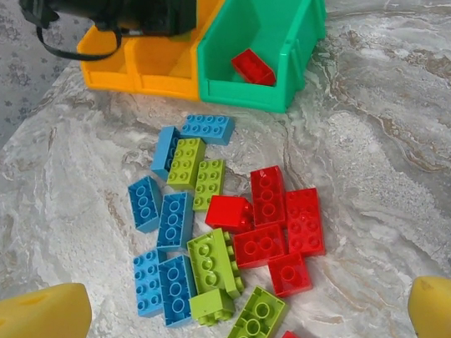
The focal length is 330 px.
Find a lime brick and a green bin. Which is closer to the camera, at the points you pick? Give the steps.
Lime brick: at (210, 179), depth ≈ 38.7 cm
Green bin: at (271, 15), depth ≈ 46.7 cm
Depths: 38.7 < 46.7
Answer: lime brick
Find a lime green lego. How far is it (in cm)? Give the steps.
Location: (188, 155)
Opposite edges: (179, 189), (193, 139)
Size in the image = √((193 − 179)² + (189 − 139)²) = 52 px
Actual size ≈ 6.6 cm
Depth = focal length × actual size / size in the image = 330 × 6.6 / 52 = 41.9 cm
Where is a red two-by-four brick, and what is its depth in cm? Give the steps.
Location: (305, 226)
Opposite edges: (299, 190), (307, 256)
Size in the image = √((307 − 299)² + (256 − 190)²) = 66 px
Actual size ≈ 6.5 cm
Depth = focal length × actual size / size in the image = 330 × 6.5 / 66 = 32.5 cm
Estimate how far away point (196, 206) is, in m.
0.37
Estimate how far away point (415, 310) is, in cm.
9.1
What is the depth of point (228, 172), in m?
0.39
